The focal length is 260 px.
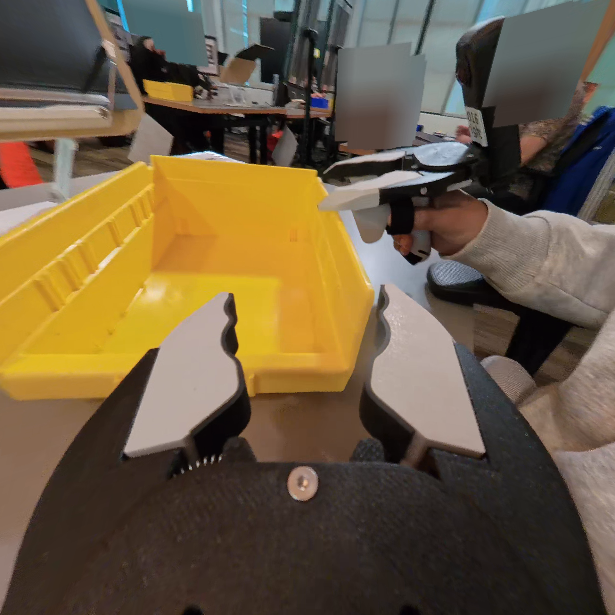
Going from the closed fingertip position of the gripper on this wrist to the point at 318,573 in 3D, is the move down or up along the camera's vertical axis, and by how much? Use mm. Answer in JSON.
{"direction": "down", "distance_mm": 50}

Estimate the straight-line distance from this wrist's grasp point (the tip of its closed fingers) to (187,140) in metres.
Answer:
2.813

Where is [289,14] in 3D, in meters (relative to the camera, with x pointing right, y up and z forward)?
(-0.332, 5.276, 4.648)

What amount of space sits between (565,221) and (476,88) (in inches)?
6.34

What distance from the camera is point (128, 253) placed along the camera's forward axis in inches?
10.07

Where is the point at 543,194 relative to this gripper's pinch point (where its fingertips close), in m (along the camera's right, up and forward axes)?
(1.312, 0.619, 1.291)

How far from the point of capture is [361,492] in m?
0.049

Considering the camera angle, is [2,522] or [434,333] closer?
[434,333]

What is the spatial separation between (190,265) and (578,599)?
0.360m

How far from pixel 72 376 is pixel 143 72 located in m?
3.252

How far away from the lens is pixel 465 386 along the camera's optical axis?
2.92 inches

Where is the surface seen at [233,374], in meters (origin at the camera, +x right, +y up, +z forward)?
(-0.022, -0.020, 0.078)

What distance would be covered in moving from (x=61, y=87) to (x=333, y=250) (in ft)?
1.121

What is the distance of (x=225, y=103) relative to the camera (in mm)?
2310

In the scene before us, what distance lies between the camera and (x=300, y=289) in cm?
31.4

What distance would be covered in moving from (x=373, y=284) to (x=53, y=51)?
42.9cm

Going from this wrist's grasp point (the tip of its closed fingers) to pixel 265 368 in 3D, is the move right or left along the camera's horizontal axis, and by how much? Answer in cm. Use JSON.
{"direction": "left", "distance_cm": 2.5}

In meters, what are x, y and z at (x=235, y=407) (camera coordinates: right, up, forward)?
(-0.020, -0.027, 0.071)

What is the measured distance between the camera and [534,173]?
139.1cm

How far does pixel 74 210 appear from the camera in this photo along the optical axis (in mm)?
194

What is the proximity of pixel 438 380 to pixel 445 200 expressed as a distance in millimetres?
240

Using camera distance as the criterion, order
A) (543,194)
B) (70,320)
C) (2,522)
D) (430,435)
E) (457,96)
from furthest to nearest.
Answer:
(457,96) > (543,194) > (70,320) > (2,522) > (430,435)

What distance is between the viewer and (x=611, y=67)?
340.7cm

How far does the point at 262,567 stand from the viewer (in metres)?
0.040

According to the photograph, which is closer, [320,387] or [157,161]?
[320,387]

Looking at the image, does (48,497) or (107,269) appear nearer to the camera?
(48,497)

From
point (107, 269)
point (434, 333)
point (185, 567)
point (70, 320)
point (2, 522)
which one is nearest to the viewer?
point (185, 567)
